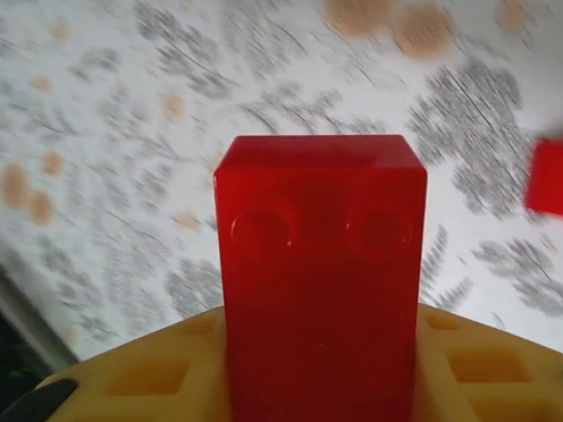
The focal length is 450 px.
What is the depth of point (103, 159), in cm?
32.8
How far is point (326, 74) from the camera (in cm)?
25.2
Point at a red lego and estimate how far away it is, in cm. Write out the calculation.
Position in the image: (321, 213)
Endpoints: (224, 282), (418, 282)
Apparent span = 418 - 224 = 194 px
True span: about 2.9 cm
Distance from the camera = focal length * true span / apparent span = 450 * 2.9 / 194 = 6.7 cm
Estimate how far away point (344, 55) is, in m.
0.247
